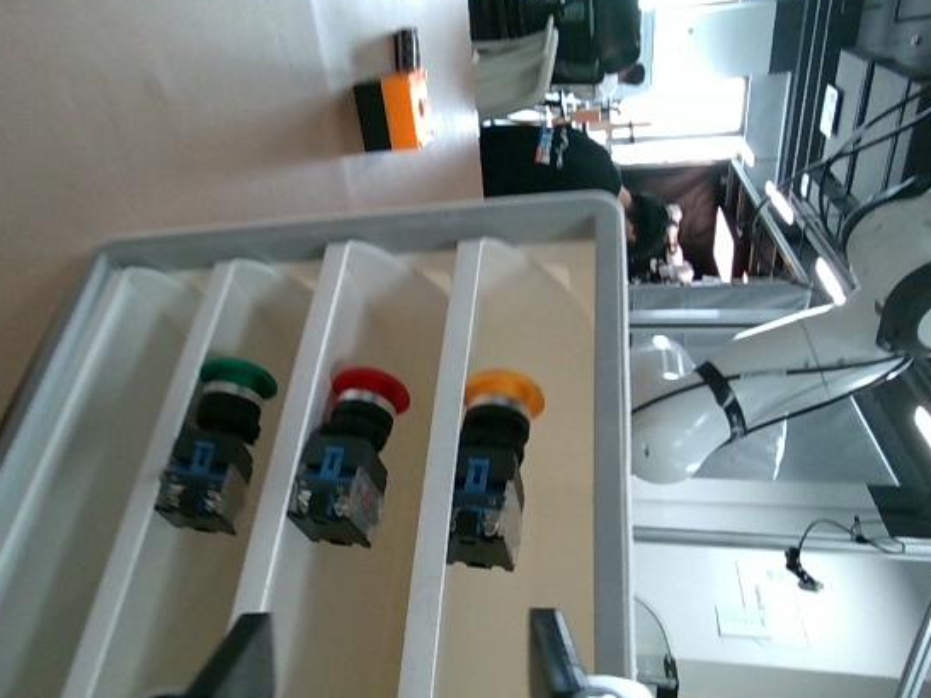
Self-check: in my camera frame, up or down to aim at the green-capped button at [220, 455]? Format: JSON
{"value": "up"}
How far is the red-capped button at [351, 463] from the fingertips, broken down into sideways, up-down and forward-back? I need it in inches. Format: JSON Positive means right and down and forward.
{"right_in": -1.1, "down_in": -0.9, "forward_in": 4.4}
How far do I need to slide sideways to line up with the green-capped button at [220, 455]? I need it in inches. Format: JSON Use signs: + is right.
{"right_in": -3.4}
